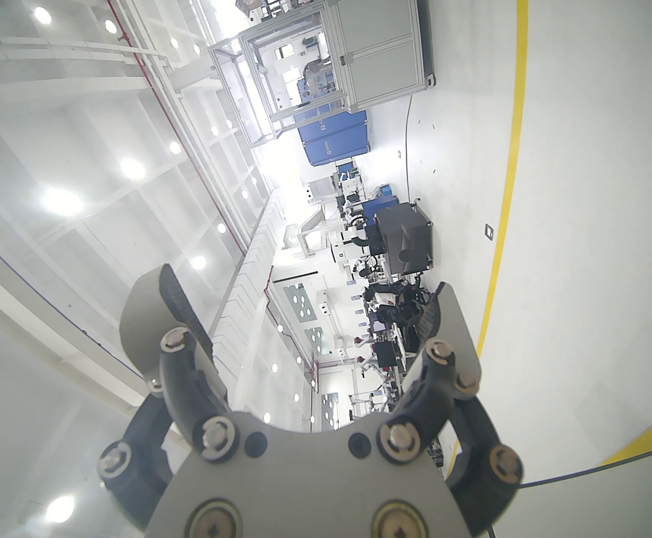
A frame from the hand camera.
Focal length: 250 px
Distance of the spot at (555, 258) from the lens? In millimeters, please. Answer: 1186 mm from the camera.
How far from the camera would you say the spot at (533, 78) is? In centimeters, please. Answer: Depth: 106.4 cm.
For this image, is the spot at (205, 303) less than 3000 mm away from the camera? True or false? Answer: False.
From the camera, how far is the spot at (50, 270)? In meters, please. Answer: Estimated at 2.859 m.
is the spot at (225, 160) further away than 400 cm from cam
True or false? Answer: True.
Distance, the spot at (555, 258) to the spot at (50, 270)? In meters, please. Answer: My estimate is 4.864 m.
